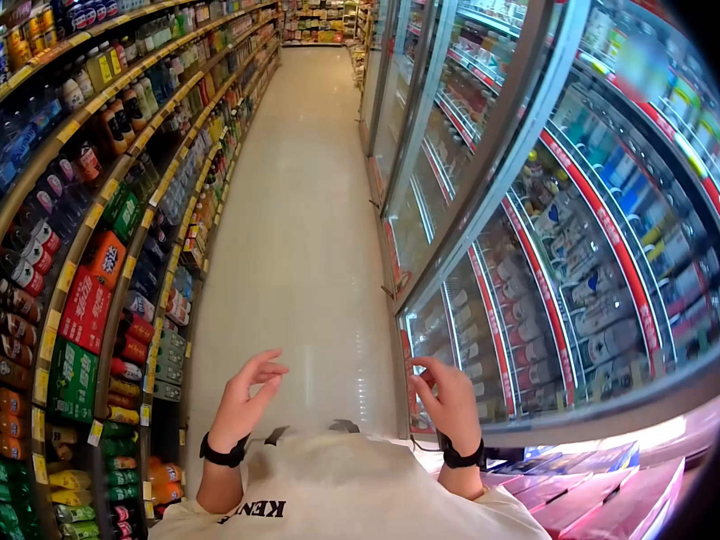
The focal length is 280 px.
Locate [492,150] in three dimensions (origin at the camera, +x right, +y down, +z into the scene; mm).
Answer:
(342, -294, 592)

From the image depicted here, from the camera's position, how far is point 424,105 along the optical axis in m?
1.111

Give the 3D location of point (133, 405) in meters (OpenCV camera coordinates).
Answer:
(-0.862, 0.546, 0.705)

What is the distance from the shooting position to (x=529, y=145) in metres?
0.564

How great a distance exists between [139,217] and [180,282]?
0.519 meters

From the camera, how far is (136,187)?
2.577 ft

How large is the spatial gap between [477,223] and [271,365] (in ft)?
2.537

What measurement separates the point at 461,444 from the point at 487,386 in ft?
1.982

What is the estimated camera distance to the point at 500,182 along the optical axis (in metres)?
0.681

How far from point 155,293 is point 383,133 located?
185.6 centimetres

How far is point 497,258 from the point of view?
32.84 inches

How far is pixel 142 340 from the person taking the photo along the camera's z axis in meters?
0.811

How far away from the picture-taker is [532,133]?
53.6 centimetres

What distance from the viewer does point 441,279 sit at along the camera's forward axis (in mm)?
1162

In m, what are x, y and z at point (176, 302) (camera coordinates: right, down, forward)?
(-0.935, 0.173, 1.189)

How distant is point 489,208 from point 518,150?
23.5 centimetres

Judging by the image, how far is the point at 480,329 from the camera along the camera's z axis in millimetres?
927

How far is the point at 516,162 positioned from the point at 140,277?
1.399 meters
